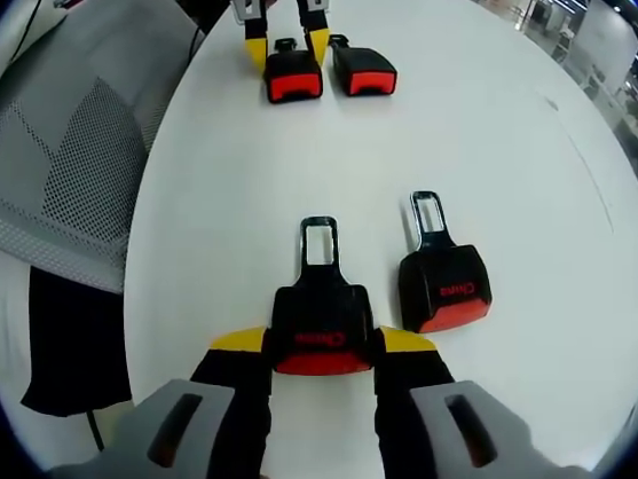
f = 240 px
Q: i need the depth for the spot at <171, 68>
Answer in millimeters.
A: ~246 mm
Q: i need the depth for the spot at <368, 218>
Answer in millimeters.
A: ~160 mm
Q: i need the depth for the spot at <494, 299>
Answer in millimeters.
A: ~138 mm
